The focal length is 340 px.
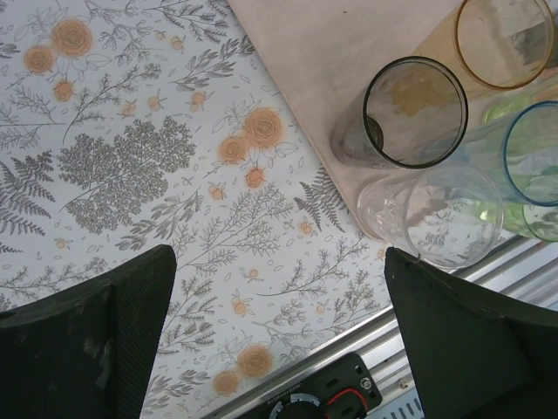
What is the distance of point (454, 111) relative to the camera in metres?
0.27

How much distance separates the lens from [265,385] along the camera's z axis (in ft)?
1.30

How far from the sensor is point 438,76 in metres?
0.26

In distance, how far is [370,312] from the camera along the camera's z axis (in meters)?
0.41

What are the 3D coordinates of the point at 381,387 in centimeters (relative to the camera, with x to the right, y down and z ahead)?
(12.8, 21.4, 41.0)

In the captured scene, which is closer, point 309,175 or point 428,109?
point 428,109

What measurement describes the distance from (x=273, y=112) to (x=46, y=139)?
0.24 meters

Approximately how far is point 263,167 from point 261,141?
2.8 centimetres

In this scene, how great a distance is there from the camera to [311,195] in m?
0.39

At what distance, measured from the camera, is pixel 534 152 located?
0.28 metres

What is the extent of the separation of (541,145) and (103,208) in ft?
1.38

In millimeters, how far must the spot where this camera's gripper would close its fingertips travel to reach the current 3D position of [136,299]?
62

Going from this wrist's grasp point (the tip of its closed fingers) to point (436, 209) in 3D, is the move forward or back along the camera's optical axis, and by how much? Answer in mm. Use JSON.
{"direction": "forward", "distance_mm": 116}

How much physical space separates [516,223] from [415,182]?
0.564 ft

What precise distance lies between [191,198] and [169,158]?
0.05 meters

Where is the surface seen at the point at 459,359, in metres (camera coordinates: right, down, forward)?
(0.048, 0.038, 0.087)

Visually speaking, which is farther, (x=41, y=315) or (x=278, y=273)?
(x=278, y=273)

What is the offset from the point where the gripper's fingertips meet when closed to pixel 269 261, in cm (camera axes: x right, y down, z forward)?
(-0.8, 4.0, 24.1)

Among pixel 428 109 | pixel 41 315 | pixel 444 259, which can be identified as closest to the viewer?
pixel 41 315

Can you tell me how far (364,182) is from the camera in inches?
15.43

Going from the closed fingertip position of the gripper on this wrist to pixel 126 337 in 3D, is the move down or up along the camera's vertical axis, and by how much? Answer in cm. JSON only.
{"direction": "down", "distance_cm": 2.0}

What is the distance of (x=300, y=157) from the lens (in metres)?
0.39

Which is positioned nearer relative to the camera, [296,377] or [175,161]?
[175,161]

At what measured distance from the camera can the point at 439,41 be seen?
272 mm

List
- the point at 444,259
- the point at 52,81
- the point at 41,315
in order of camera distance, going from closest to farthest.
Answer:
the point at 41,315
the point at 444,259
the point at 52,81

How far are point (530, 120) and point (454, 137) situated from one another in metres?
0.07

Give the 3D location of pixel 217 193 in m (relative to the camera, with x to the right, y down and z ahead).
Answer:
(-0.065, -0.019, 0.380)
